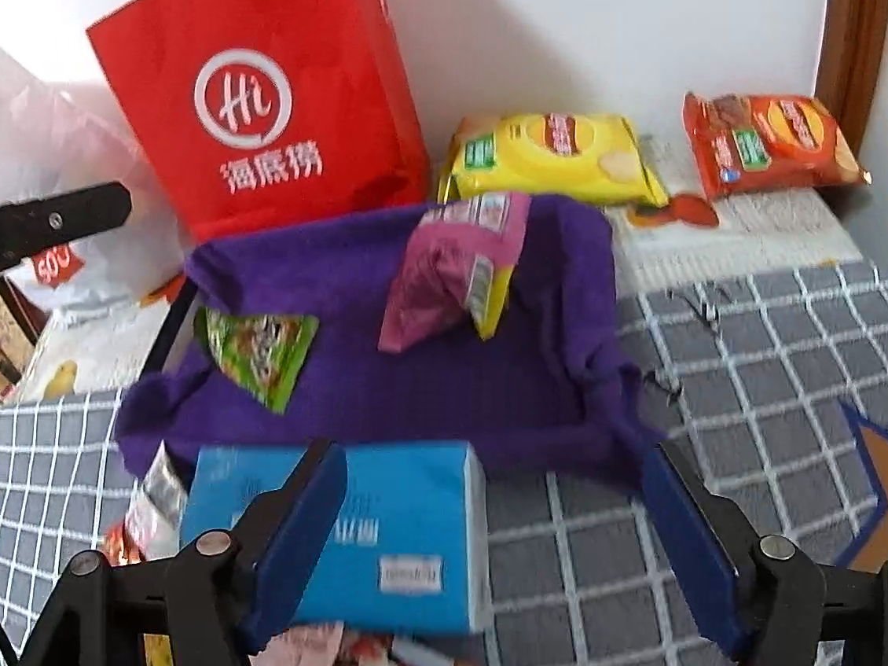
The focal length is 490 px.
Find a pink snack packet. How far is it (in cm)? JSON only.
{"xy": [464, 248], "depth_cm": 29.2}
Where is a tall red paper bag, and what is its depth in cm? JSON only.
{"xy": [255, 74], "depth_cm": 28.8}
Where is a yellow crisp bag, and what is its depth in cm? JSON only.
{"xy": [577, 156], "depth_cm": 39.0}
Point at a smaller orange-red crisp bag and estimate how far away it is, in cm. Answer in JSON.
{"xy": [752, 141], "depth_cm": 38.3}
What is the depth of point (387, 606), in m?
0.17
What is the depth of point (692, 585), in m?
0.07
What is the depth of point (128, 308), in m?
0.41
